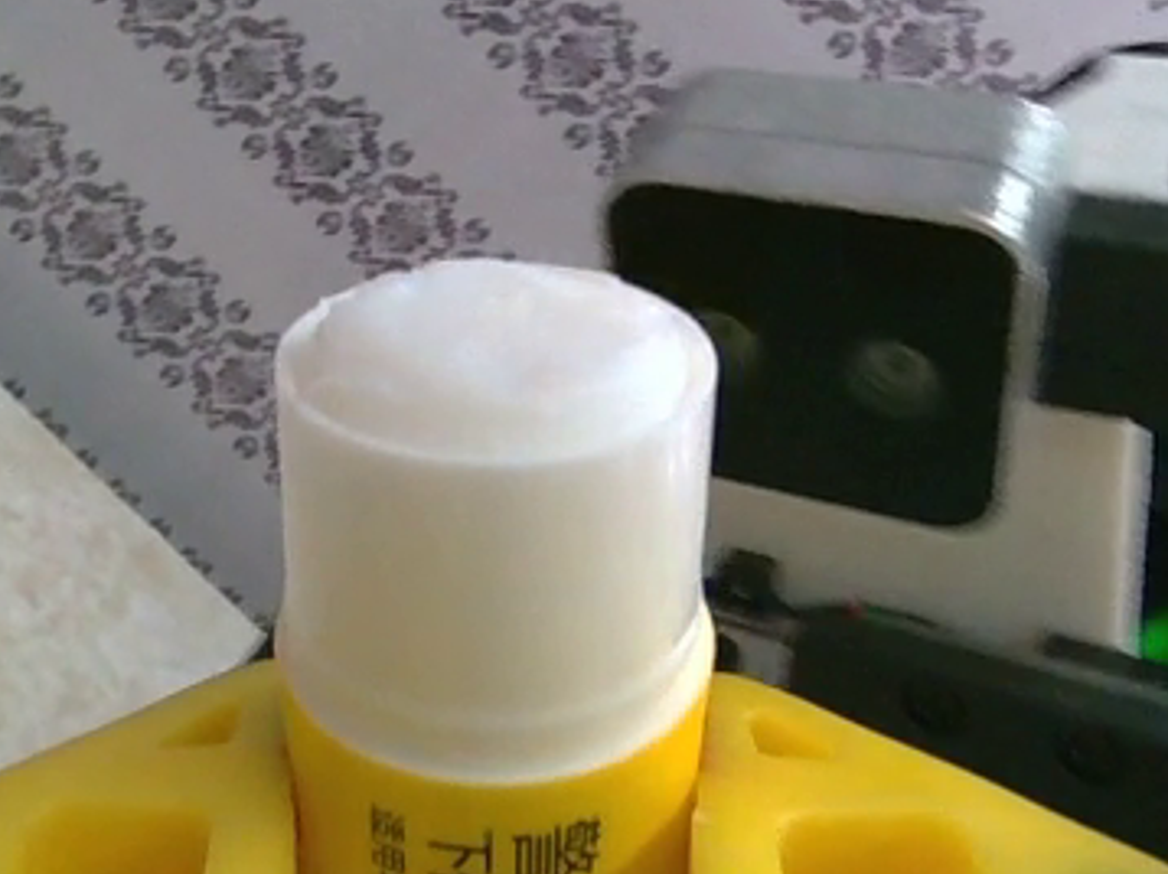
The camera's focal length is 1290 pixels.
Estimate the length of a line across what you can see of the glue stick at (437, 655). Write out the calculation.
Actual span ≈ 2.4 cm
Opposite edges: (278, 655), (712, 655)
Apparent span = 712 - 278 = 434 px
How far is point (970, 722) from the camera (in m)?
0.140
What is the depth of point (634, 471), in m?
0.062
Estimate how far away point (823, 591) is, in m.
0.161
